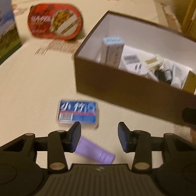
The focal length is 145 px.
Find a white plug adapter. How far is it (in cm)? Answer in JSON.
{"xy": [130, 62], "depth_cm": 38.2}
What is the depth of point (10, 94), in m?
0.329
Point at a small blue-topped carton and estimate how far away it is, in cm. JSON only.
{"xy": [111, 52], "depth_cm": 28.6}
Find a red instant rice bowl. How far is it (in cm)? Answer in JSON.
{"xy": [55, 22], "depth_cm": 43.6}
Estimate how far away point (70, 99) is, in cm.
34.1
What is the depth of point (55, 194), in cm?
4.2
